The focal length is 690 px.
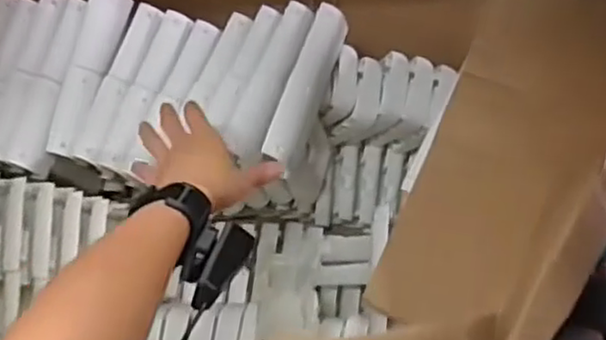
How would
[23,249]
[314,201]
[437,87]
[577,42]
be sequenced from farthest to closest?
[314,201]
[437,87]
[23,249]
[577,42]

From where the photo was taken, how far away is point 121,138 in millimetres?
793

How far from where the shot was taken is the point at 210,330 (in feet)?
2.58

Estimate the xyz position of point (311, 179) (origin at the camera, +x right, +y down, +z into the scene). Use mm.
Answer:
(12, 12, 928)

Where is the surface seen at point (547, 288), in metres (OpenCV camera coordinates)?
(0.208, 0.100, 0.576)

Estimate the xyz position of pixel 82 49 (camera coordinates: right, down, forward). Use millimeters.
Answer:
(-255, -140, 799)

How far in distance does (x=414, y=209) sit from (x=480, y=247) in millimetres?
80

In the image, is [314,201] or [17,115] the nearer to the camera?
[17,115]

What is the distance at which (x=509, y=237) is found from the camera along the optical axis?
0.68m

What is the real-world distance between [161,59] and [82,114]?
0.11 m

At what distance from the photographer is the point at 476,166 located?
71.2cm

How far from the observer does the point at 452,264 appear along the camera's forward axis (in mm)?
695

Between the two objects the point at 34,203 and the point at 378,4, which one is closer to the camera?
the point at 34,203

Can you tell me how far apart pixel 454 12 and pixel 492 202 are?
1.129ft

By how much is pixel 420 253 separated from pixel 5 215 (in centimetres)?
45.2

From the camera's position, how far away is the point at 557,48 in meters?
0.69

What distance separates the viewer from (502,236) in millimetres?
680

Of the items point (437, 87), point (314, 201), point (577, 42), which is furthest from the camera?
point (314, 201)

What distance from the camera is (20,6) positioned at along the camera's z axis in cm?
79.7

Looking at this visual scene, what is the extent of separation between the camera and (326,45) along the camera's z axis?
32.53 inches

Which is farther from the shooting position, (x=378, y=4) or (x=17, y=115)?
(x=378, y=4)

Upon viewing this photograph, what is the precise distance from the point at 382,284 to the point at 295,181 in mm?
259

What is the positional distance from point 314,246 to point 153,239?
457 mm
